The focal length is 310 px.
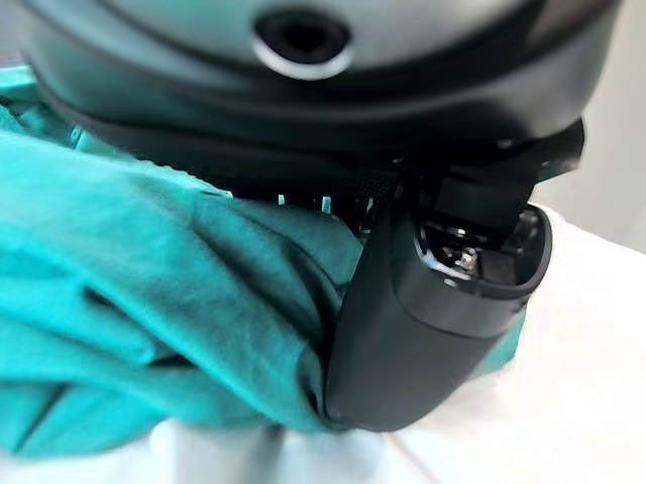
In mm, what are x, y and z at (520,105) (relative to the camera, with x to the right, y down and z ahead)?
(30, -24, 50)

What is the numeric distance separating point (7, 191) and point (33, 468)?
0.086m

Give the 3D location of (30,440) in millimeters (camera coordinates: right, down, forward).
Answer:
(-95, 58, 92)

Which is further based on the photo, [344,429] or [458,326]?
[344,429]

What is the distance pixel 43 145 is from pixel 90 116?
6.3cm

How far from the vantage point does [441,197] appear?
2.44 inches

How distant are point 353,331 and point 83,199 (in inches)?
3.37

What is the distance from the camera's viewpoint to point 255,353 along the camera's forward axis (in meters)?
0.080

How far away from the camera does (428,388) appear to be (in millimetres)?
77

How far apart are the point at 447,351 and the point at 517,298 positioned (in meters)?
0.018

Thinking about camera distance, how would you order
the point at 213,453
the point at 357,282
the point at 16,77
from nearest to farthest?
the point at 357,282 → the point at 213,453 → the point at 16,77

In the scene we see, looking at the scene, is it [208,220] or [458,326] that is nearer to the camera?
[458,326]

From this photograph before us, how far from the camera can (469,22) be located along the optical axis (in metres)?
0.040

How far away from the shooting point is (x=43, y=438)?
9.2 centimetres

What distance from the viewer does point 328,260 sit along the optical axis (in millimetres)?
89

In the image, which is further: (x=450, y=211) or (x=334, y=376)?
(x=334, y=376)

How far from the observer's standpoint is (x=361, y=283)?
72 millimetres

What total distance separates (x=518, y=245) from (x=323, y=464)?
0.090 meters

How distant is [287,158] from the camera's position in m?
0.065

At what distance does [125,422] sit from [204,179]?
3.08 inches

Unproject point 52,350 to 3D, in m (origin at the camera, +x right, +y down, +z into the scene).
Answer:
(-0.073, 0.025, 0.078)

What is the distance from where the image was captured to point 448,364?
6.9 cm

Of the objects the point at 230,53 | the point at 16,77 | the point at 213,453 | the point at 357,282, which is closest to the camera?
the point at 230,53
